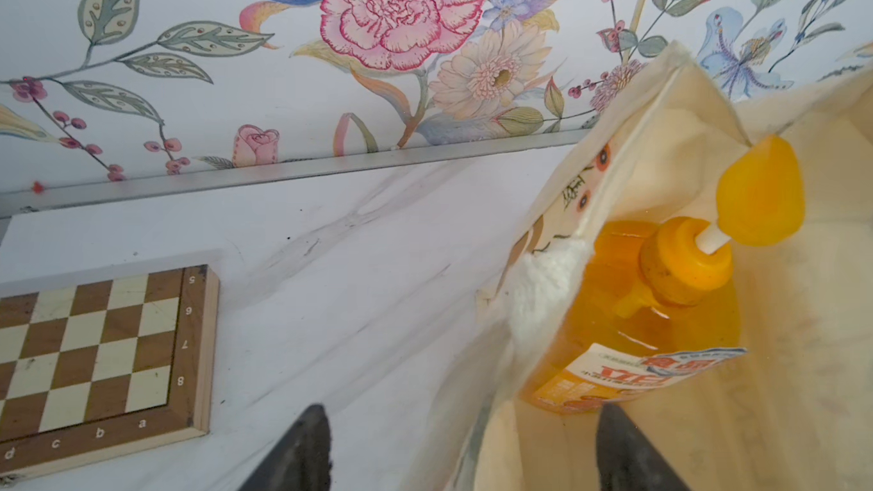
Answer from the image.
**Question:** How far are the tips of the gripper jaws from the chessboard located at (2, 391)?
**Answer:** That's about 15.3in.

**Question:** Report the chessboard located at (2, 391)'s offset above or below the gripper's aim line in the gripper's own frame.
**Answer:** Go 6.6in down.

